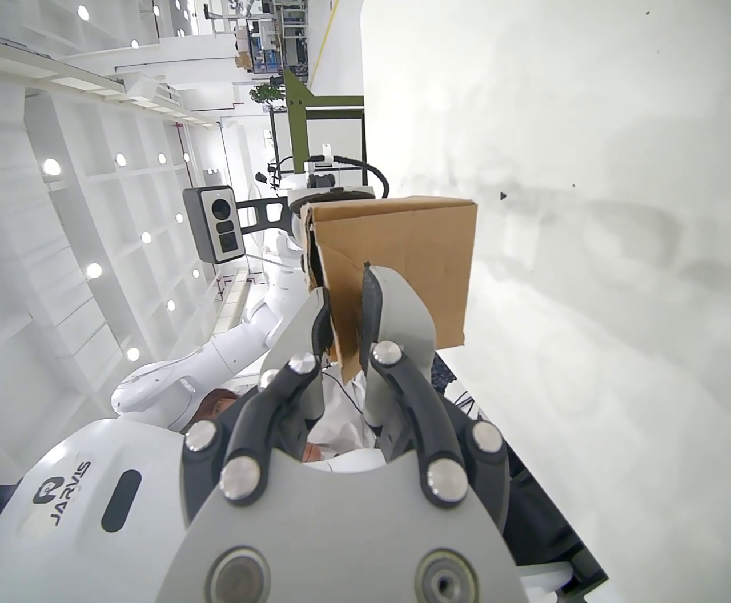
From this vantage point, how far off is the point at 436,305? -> From the viewpoint of this photo, the point at 436,305 is 0.5 feet away.
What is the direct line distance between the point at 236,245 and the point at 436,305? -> The distance separating the point at 236,245 and the point at 436,305 is roughly 0.6 feet.
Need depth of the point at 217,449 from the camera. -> In this image, the depth of the point at 217,449 is roughly 0.2 feet.
